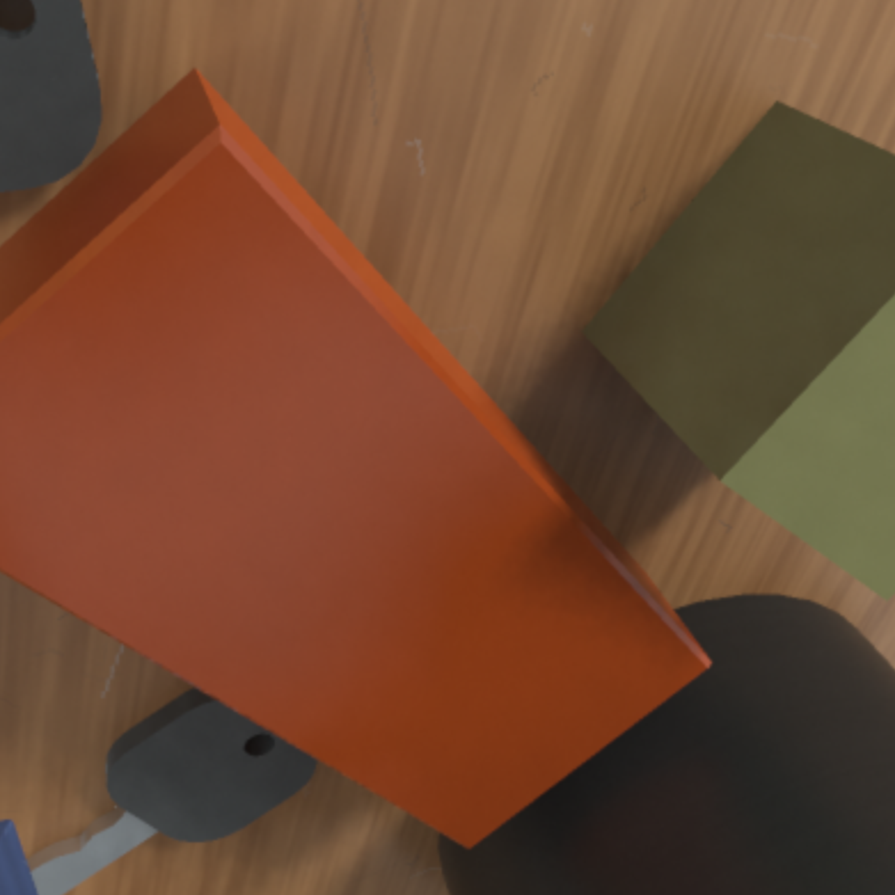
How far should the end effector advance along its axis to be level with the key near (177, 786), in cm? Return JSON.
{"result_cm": 3.7}
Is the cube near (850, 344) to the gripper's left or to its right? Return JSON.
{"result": "right"}
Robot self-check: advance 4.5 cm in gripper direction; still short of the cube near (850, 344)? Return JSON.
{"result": false}
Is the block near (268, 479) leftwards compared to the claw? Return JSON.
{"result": true}
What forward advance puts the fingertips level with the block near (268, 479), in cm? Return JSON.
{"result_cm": 1.8}
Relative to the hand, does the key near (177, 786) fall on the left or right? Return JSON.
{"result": "left"}
